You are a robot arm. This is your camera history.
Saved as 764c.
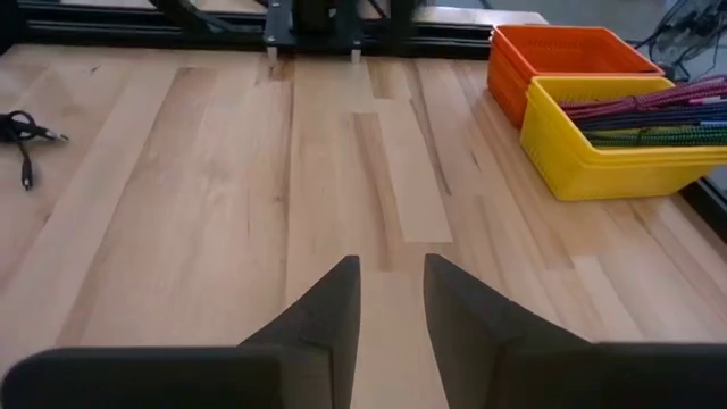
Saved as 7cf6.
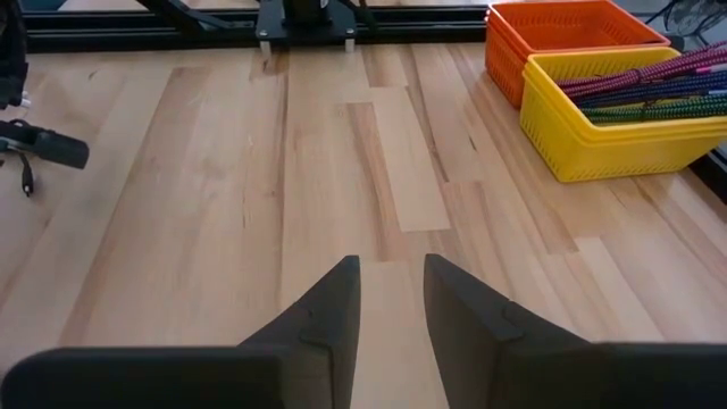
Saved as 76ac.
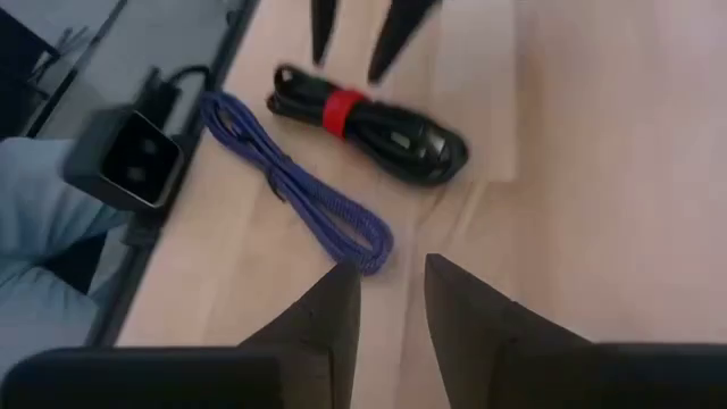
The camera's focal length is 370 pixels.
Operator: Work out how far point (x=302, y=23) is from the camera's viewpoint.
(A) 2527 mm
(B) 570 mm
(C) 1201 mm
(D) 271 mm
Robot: D
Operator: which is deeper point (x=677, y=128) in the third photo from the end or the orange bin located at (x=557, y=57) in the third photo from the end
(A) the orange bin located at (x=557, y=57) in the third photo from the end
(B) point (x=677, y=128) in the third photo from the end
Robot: A
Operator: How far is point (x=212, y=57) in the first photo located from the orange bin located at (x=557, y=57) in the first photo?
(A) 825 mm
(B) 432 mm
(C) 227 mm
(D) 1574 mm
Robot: B
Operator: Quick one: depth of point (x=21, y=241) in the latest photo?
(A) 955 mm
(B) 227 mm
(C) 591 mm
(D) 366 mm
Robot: C
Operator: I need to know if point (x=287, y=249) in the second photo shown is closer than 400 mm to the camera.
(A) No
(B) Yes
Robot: B
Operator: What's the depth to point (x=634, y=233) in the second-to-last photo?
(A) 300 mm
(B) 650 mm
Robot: A
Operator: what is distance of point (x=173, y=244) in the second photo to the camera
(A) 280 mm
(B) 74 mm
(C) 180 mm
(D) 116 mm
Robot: A
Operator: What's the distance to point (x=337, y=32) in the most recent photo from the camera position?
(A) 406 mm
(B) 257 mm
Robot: B
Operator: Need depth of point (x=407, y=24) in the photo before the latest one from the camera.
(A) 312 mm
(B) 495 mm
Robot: B
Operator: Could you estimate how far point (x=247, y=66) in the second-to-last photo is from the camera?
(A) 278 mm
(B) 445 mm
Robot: B
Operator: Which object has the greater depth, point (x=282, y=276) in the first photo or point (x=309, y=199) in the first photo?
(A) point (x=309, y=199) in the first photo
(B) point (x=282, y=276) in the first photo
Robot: A
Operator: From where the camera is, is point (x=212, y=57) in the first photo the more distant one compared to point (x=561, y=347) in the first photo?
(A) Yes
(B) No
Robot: A
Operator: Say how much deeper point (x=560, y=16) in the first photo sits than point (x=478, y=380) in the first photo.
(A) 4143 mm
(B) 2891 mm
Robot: B
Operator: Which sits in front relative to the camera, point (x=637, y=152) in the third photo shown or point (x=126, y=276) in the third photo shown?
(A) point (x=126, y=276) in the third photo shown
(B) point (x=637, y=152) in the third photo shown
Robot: B
